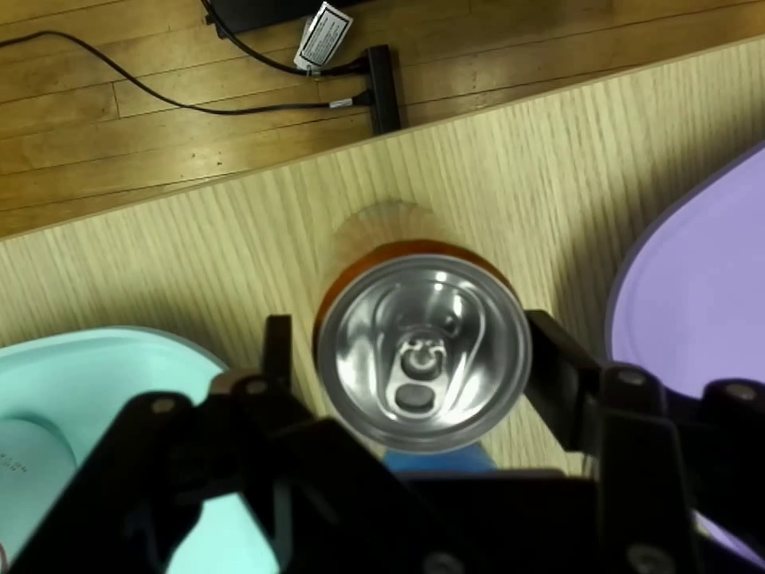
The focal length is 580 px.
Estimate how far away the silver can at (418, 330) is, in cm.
14.4
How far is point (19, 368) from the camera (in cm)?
27.1
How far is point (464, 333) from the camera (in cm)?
14.5
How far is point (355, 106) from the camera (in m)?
0.910
